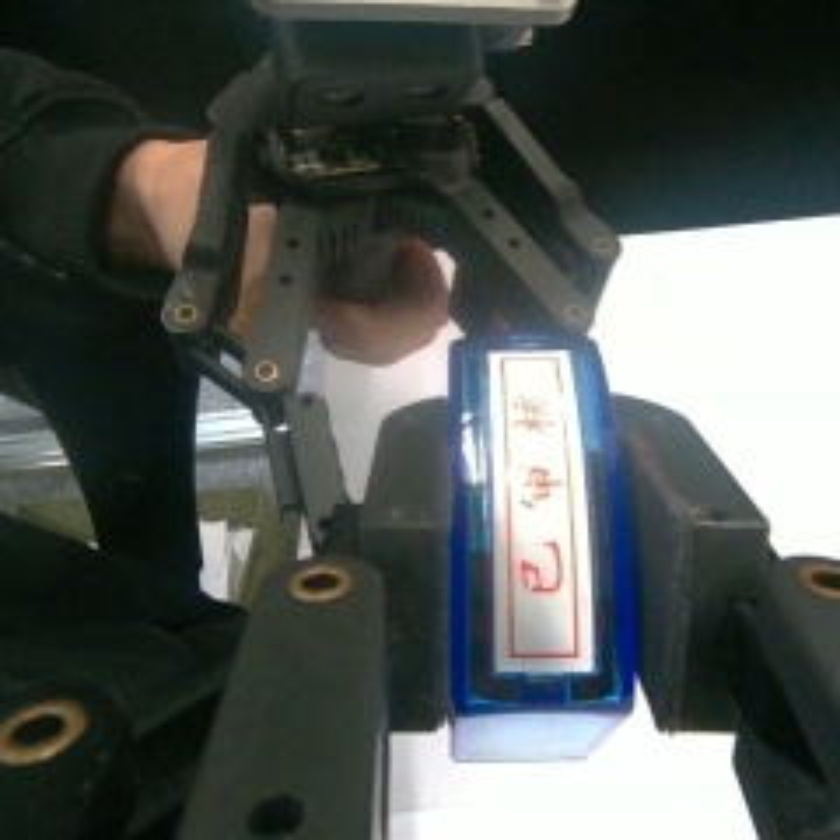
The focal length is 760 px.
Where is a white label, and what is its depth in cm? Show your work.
Position in the image: (540, 512)
Endpoints: (539, 351), (545, 672)
Apparent span = sqrt((545 - 539)^2 + (672 - 351)^2) = 321 px
Actual span ≈ 3.9 cm
Distance = focal length * actual span / apparent span = 760 * 3.9 / 321 = 9.2 cm
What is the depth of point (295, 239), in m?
0.182
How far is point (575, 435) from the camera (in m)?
0.092
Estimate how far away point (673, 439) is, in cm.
9.1
